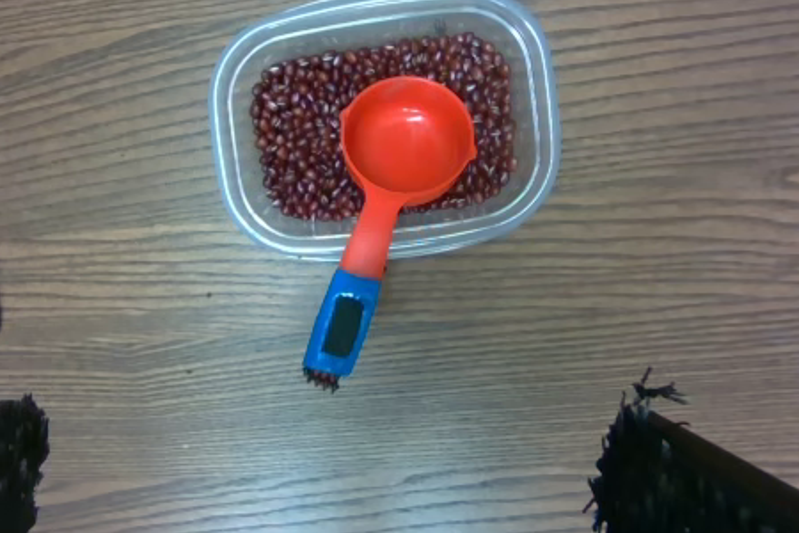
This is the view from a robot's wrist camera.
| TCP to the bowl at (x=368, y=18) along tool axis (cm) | 21.3 |
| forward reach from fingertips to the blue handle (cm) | 14.2 |
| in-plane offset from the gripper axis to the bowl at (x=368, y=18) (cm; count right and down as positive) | [+1.6, -4.5] |
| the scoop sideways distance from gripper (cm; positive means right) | +3.7 |
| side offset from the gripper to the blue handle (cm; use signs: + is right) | +0.4 |
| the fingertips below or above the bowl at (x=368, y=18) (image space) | below |
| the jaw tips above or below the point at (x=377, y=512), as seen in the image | above |
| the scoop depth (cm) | 28.6 |
